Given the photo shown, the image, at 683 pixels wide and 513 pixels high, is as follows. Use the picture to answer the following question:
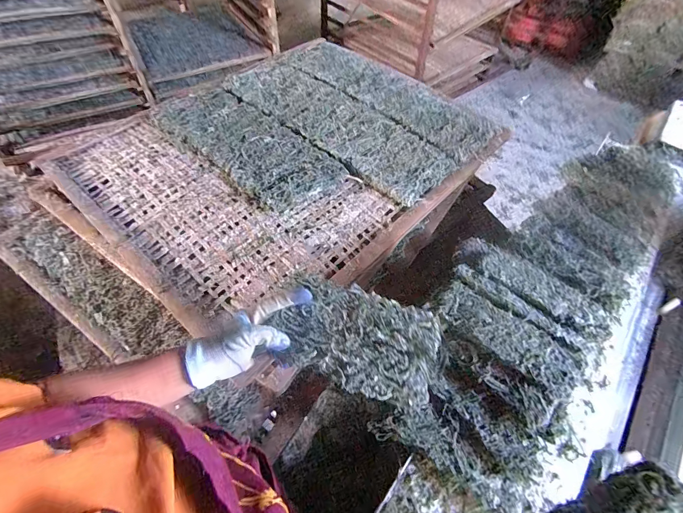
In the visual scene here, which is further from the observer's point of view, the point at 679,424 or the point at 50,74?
the point at 50,74

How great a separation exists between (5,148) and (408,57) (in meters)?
2.61

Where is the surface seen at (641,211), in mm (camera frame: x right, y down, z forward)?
(703, -106, 805)

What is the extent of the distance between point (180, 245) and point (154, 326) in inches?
6.32

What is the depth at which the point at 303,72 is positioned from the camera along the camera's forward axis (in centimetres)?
107.4

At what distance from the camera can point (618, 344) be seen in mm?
660

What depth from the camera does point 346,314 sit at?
455mm

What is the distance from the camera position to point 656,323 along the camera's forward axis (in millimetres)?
733

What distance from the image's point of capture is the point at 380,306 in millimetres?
462

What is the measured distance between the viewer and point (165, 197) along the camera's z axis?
0.76 meters

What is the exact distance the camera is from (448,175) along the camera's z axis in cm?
84.9

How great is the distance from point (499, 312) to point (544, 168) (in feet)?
8.11

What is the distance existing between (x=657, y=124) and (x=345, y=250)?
49.76 inches

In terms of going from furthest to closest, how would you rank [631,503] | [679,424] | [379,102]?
[379,102]
[679,424]
[631,503]

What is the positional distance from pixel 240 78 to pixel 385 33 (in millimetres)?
1787

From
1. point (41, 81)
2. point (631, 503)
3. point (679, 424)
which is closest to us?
point (631, 503)

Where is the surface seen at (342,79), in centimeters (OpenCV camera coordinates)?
(0.4, -54.8, 106.8)

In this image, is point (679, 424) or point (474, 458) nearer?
point (474, 458)

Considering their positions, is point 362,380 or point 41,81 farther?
point 41,81

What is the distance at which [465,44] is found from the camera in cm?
240.0

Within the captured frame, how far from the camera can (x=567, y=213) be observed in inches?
30.88

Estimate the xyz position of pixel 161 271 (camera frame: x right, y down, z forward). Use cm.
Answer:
(-34.0, 2.7, 64.7)

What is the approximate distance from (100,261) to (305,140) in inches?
21.19
